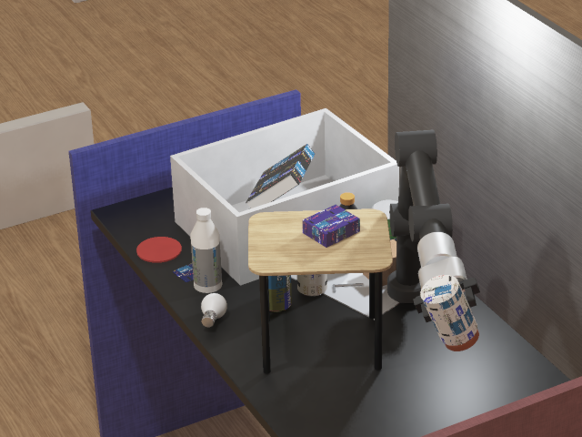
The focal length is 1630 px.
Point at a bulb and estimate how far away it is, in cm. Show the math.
Position in the image: (213, 309)
Edges: (203, 316), (223, 296)
Size in the image = √((223 − 203)² + (316 − 296)²) = 28 px
Real size ≈ 6.0 cm
Depth = focal length × real size ÷ size in the image = 1630 × 6.0 ÷ 28 = 349.3 cm
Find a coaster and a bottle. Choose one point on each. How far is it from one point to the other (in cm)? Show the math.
Coaster: at (158, 249), depth ≈ 355.5 cm
Bottle: at (205, 253), depth ≈ 336.5 cm
Difference across the image ≈ 11.3 cm
Depth difference = 355.5 − 336.5 = 19.0 cm
Total distance = √(difference across the image² + depth difference²) = √(11.3² + 19.0²) = 22.1 cm
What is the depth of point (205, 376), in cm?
419.5
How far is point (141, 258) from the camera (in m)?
3.53
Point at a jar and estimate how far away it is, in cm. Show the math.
Position in the image: (450, 312)
Edges: (434, 277), (466, 349)
Size in the image = √((466 − 434)² + (349 − 277)²) = 79 px
Real size ≈ 14.4 cm
Depth = focal length × real size ÷ size in the image = 1630 × 14.4 ÷ 79 = 297.1 cm
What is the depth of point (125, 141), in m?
3.74
